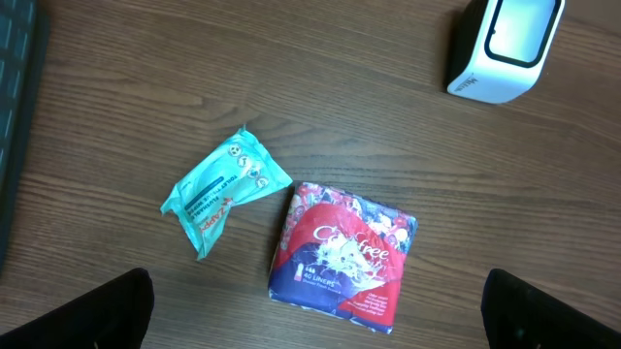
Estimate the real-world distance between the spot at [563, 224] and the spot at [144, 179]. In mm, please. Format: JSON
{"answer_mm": 529}
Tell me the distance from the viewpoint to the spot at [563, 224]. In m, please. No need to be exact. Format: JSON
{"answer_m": 0.42}
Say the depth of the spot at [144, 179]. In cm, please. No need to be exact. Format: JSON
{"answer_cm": 34}
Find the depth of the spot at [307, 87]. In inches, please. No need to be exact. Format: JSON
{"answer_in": 15}
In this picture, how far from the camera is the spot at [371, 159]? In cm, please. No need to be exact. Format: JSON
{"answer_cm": 38}
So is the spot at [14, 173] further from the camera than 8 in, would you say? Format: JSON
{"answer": true}
